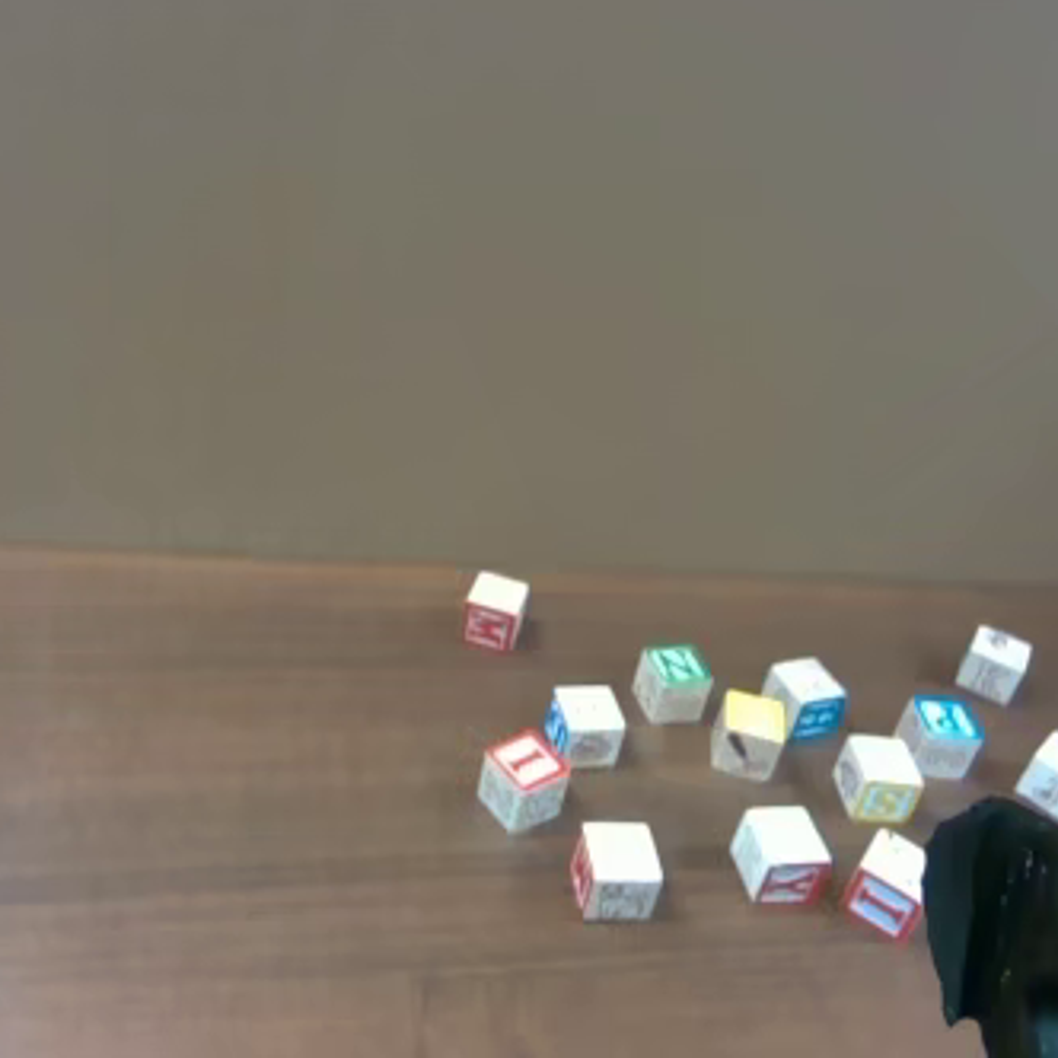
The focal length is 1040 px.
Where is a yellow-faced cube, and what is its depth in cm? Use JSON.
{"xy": [750, 734], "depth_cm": 51.8}
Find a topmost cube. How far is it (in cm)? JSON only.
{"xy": [495, 610], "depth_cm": 58.0}
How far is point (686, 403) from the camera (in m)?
0.618
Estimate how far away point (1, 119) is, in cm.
49.3
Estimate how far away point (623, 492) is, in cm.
64.9
